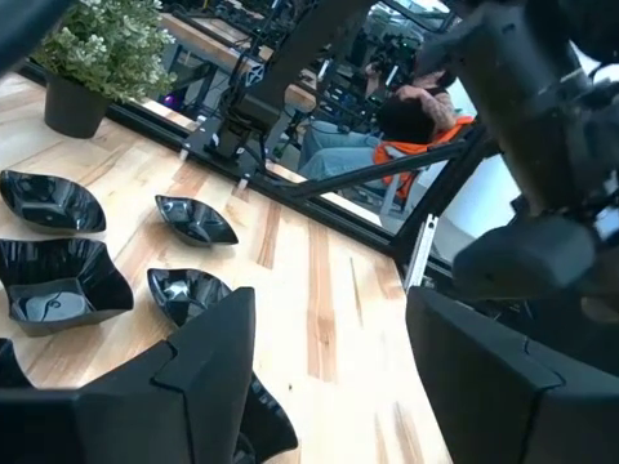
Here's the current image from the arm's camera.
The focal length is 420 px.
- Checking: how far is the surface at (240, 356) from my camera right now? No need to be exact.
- Around 3in.
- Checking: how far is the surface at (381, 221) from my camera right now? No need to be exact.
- Around 35in.
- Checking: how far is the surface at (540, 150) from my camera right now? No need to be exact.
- Around 9in.
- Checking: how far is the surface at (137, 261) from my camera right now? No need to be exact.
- Around 17in.
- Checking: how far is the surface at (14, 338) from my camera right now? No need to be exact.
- Around 12in.
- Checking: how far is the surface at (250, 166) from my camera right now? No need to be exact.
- Around 29in.
